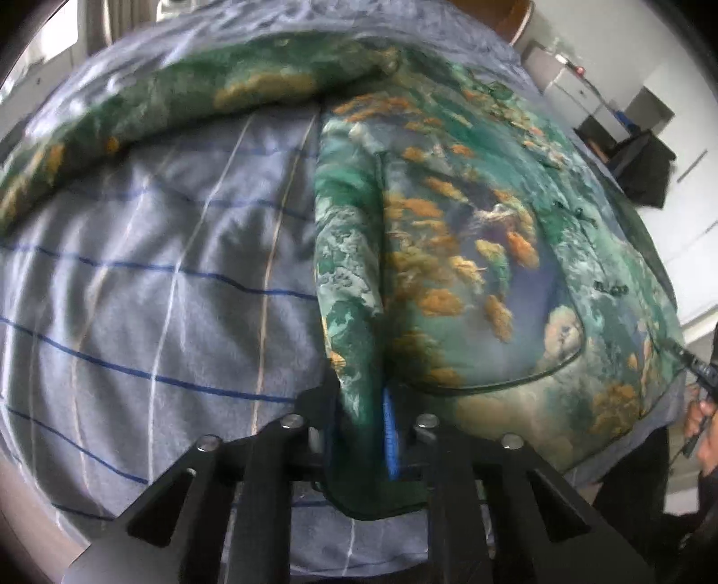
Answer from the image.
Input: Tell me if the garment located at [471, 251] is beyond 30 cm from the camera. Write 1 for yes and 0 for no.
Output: 0
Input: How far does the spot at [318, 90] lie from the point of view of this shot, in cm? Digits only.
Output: 22.8
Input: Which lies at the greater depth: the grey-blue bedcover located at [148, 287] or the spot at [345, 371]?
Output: grey-blue bedcover located at [148, 287]
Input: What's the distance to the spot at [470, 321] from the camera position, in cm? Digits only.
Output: 14.6
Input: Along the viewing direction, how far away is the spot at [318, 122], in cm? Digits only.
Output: 22.5
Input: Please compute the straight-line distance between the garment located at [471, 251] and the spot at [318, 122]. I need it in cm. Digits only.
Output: 18.6
